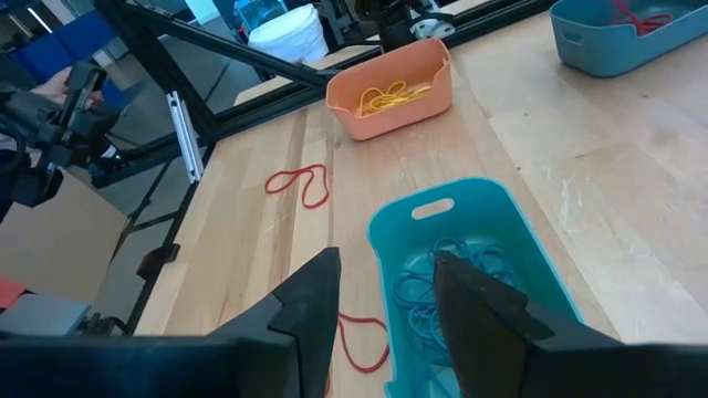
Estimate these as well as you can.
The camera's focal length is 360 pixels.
**In the gripper's frame, what is the left/right and up/down move toward the darker blue basket at pixel (603, 49)?**
23.2 centimetres right; 7.4 centimetres up

**Compute the lateral displacement of the teal basket at pixel (482, 220) from the center of the fingertips.**
8.8 centimetres right

**Along the approach vector, what's the offset from the TCP to the teal basket at pixel (482, 220)?**
15.8 centimetres

**Determine the axial distance between the fingertips and the darker blue basket at pixel (603, 49).**
28.2 centimetres

